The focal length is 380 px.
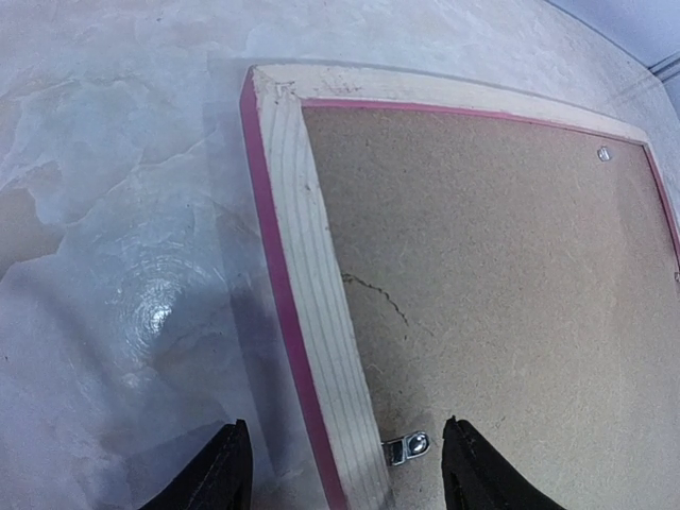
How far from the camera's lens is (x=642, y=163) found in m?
0.234

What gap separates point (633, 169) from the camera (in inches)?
8.70

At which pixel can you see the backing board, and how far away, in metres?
[499, 276], 0.138 metres

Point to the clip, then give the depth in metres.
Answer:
(409, 446), 0.107 metres

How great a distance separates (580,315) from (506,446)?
0.076 meters

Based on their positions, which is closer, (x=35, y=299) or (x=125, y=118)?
(x=35, y=299)

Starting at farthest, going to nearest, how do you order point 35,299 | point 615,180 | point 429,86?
point 615,180 → point 429,86 → point 35,299

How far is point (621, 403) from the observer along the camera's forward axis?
6.28 inches

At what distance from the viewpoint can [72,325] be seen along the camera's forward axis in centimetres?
8.6

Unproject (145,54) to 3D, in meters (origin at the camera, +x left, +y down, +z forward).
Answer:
(0.071, -0.073, 0.111)

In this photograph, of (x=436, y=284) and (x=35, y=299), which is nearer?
(x=35, y=299)

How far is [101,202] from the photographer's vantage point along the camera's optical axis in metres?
0.096

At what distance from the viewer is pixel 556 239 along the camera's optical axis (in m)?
0.158

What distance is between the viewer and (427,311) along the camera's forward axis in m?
0.123

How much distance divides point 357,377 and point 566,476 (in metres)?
0.130

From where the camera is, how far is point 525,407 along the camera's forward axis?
0.427 ft

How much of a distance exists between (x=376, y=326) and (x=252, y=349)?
3.8 centimetres

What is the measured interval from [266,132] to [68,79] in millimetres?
79

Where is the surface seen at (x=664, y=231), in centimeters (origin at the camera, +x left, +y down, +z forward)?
(-27.0, -2.1, 23.0)
